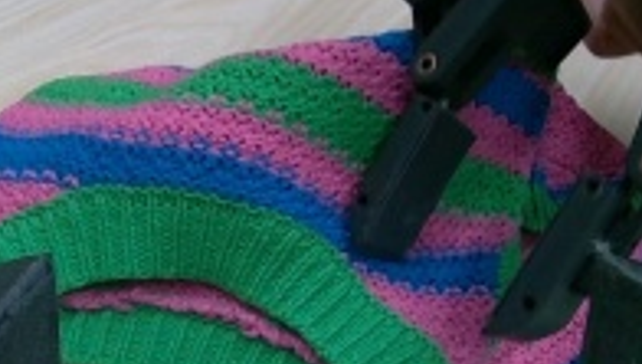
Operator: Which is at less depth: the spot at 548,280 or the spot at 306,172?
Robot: The spot at 548,280.
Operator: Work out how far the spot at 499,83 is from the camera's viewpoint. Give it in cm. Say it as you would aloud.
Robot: Twenty centimetres.
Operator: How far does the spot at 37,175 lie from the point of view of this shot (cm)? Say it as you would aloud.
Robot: Seventeen centimetres.
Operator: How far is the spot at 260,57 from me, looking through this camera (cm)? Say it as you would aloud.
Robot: Eighteen centimetres.
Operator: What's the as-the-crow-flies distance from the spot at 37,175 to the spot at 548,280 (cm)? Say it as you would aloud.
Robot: Twelve centimetres.
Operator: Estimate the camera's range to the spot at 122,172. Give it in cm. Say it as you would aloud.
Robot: Seventeen centimetres.
